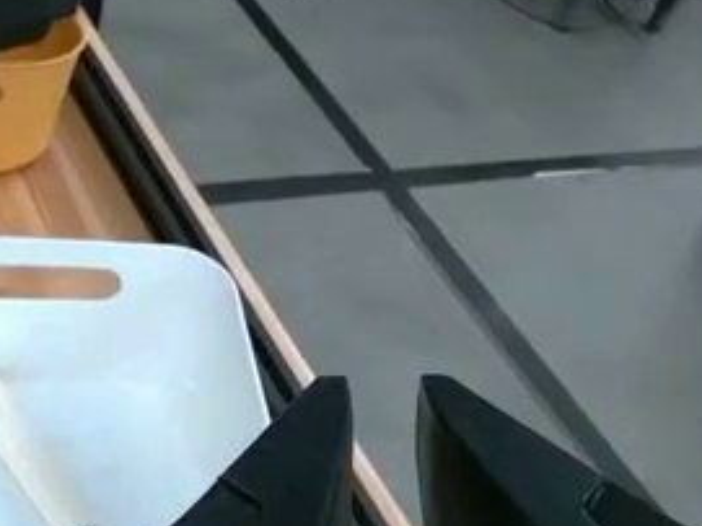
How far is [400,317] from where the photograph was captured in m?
1.75

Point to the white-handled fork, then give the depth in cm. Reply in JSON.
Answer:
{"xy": [34, 475], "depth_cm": 32.2}

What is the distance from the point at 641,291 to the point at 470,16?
1310 mm

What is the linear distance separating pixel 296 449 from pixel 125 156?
41.7 centimetres

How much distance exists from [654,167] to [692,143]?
0.975 feet

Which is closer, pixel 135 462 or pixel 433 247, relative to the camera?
pixel 135 462

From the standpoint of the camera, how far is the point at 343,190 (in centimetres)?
200.3

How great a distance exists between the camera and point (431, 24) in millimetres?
2835

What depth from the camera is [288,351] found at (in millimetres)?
407

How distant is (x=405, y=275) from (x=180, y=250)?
1.53 m

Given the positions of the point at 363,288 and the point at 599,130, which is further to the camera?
the point at 599,130

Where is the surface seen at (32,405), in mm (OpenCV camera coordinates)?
(-133, 59, 345)

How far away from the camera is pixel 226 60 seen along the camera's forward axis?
2271mm

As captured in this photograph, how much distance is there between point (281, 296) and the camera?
66.19 inches

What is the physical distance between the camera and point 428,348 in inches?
67.44

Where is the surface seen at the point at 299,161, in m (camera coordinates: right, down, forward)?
(-0.127, -0.245, 2.038)

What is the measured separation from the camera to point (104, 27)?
7.240ft

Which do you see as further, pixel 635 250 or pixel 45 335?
pixel 635 250
